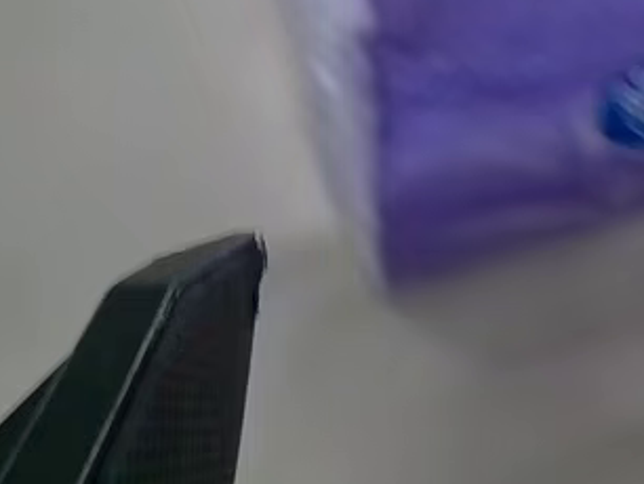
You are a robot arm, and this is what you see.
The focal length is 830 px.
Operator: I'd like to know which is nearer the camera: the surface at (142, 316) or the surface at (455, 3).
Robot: surface at (142, 316)
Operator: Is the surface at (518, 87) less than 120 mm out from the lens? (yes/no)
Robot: No.
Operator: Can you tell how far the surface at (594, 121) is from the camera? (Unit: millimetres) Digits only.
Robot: 152
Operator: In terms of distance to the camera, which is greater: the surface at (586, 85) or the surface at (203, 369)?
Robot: surface at (586, 85)
